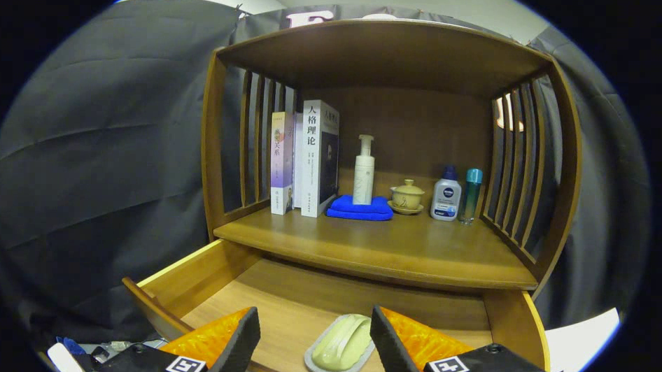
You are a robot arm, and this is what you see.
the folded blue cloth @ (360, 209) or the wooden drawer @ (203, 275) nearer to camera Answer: The wooden drawer
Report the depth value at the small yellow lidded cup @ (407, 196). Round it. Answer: 19 inches
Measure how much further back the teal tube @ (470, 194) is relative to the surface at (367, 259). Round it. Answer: 6 inches
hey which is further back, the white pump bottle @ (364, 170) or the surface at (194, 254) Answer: The white pump bottle @ (364, 170)
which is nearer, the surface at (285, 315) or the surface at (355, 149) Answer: The surface at (285, 315)
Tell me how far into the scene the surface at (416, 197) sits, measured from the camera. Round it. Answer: 19 inches
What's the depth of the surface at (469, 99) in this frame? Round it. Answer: 19 inches
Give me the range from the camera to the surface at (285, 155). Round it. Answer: 18 inches
